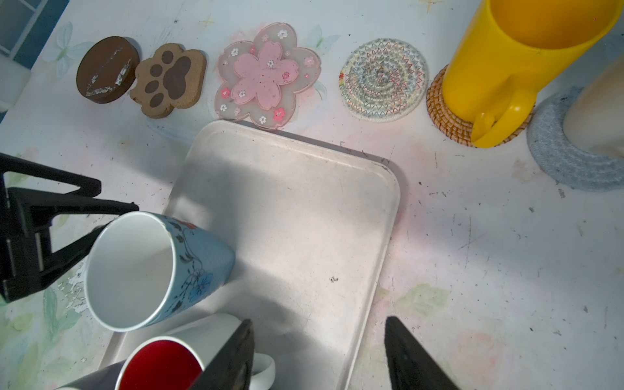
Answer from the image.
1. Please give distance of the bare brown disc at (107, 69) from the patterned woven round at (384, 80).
0.430 metres or so.
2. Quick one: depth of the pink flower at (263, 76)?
Maybe 0.311 metres.
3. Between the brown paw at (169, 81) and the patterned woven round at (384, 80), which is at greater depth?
That would be the brown paw.
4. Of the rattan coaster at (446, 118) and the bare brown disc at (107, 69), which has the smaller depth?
Looks like the rattan coaster.
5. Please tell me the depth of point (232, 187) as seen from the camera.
Roughly 0.283 metres.
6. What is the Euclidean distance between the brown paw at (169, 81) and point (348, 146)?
Approximately 0.291 metres.
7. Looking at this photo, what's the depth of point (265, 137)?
Depth: 0.287 metres.
